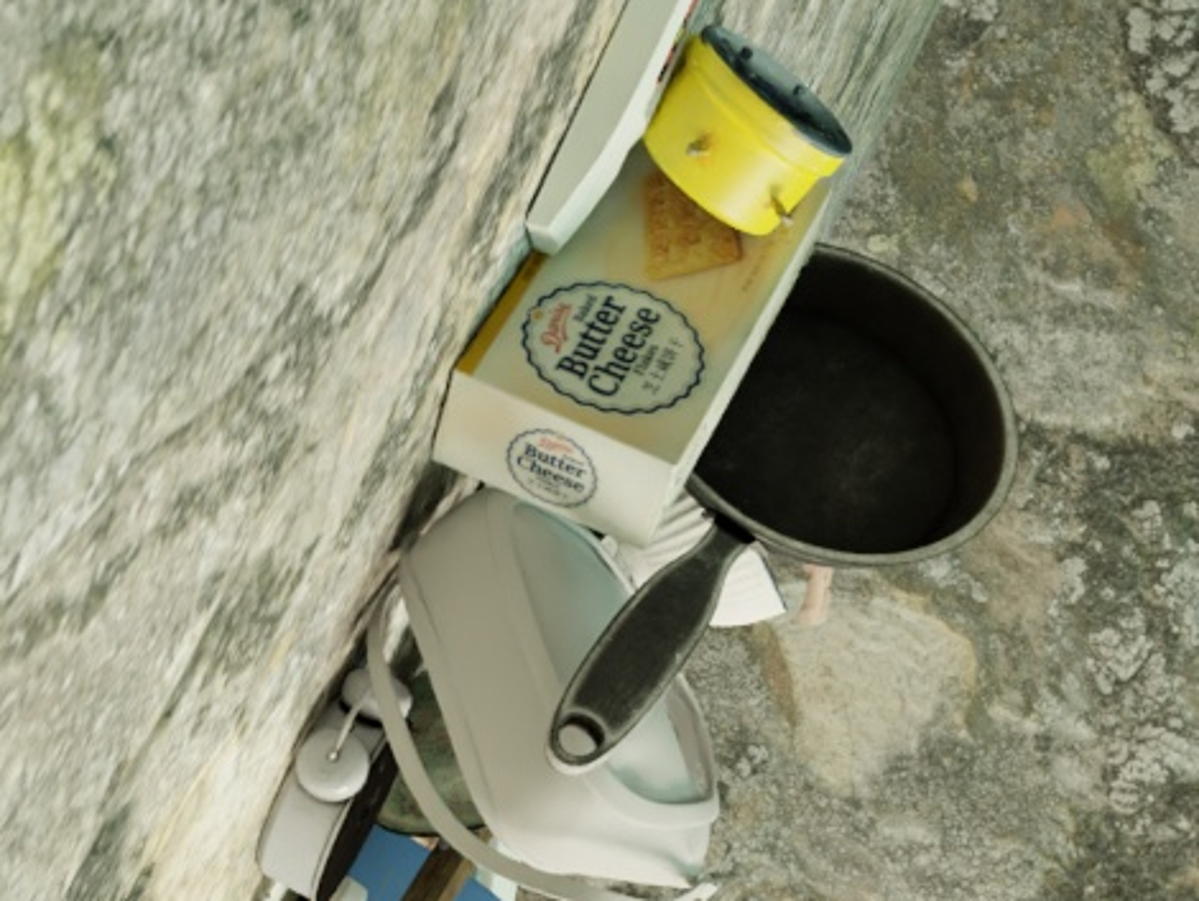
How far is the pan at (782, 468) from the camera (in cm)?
104.1
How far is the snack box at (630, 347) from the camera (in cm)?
103.0
